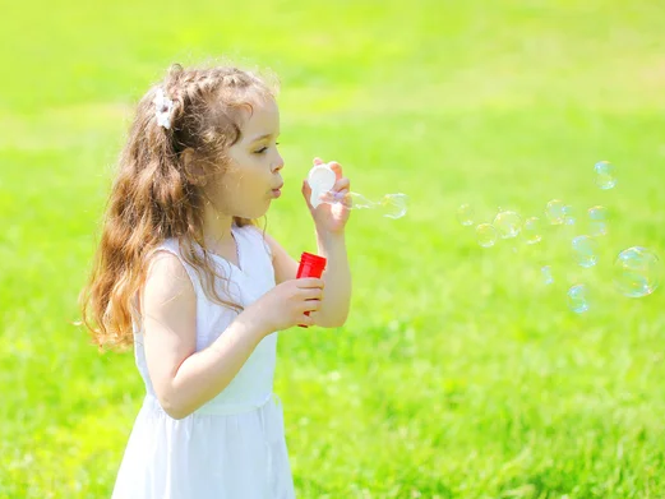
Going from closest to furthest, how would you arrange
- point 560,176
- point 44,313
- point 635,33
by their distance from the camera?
1. point 44,313
2. point 560,176
3. point 635,33

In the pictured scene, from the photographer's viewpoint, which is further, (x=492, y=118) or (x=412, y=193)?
(x=492, y=118)

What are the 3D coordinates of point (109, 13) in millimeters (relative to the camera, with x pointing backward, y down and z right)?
(-20261, -4955, -4688)

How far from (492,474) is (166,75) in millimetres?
1723

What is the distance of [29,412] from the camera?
3.75m

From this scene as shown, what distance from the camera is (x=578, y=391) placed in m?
3.92

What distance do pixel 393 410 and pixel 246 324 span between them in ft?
5.50

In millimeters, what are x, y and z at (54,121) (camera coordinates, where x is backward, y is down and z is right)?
(-10638, -1407, -3068)

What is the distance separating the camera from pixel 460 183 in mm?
7539

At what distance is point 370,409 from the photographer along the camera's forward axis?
12.3 feet

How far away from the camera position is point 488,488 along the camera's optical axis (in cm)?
319

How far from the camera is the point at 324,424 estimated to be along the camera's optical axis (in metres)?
3.68

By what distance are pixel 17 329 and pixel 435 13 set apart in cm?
1638

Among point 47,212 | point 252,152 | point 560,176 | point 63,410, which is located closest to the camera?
point 252,152

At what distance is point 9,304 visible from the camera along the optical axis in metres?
4.82

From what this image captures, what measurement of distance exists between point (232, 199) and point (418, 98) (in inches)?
409

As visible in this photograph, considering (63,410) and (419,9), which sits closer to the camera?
(63,410)

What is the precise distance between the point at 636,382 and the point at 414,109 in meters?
7.83

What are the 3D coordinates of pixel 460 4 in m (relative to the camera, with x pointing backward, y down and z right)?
(-20.23, -5.12, 2.66)

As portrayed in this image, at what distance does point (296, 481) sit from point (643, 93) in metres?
10.4

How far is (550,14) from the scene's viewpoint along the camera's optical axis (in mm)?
19049

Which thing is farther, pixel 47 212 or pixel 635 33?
pixel 635 33

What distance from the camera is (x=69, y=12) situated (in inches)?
800
